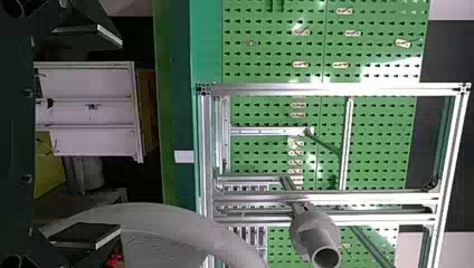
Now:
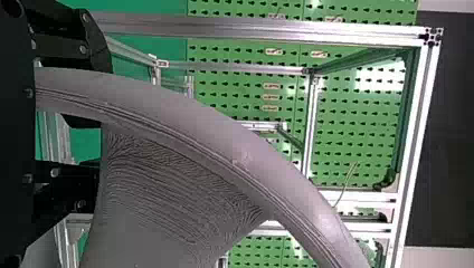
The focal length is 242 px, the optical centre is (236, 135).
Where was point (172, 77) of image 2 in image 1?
hidden
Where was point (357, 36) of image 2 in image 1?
[411, 90]
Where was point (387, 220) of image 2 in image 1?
[432, 211]
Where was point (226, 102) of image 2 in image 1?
[258, 111]
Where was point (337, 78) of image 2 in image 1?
hidden
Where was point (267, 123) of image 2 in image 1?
[296, 128]
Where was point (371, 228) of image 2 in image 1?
[420, 217]
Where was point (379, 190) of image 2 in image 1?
[426, 191]
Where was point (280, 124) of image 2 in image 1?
[307, 129]
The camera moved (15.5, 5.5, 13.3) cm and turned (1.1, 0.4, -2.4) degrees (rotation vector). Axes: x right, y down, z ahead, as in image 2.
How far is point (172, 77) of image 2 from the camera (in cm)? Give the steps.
Same point in image 1: hidden, so can't triangulate
Depth by eye ≈ 88.2 cm
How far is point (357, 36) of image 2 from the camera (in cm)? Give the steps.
Same point in image 1: (411, 90)
Lens distortion: small
Corrected for the turn = (411, 90) rotated by (-1.1, -0.4, 2.4) degrees = (410, 102)
Shift in y = 102 - 36 = 66 px
Pixels from centre = 102 - 135 = -33 px
Depth = (focal length × move down - pixels from centre × move ahead) / shift = (242 × 5.5 - (-33) × 13.3) / 66 = (1331 - (-438.9)) / 66 = 1769.9 / 66 = 26.8 cm
